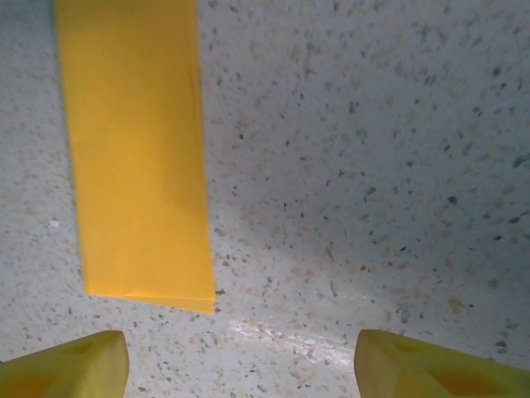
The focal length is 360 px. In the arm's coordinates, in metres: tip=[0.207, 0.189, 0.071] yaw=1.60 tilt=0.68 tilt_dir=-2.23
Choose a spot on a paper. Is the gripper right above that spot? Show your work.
Paper: at (126, 40)
Going straight down, the gripper lands at: (321, 294)
Gap right in the image ≈ -0.103 m
Gap up in the image ≈ 0.123 m
Image right, in the arm's axes = (cos(yaw), sin(yaw)) = (cos(1.60), sin(1.60)) = (-0.029, 1.000)
Image up, in the arm's axes = (-sin(yaw), cos(yaw)) = (-1.000, -0.029)
Move = gap right × image right + gap up × image up = -0.103 × (-0.029, 1.000) + 0.123 × (-1.000, -0.029) = (-0.120, -0.107) m
Target = tip + move = (0.207, 0.189) + (-0.120, -0.107) = (0.087, 0.082) m
Distance to move = √((-0.120)² + (-0.107)²) = 0.161 m
Lined up (within 0.02 m)? 0.161 ≥ 0.02, so no
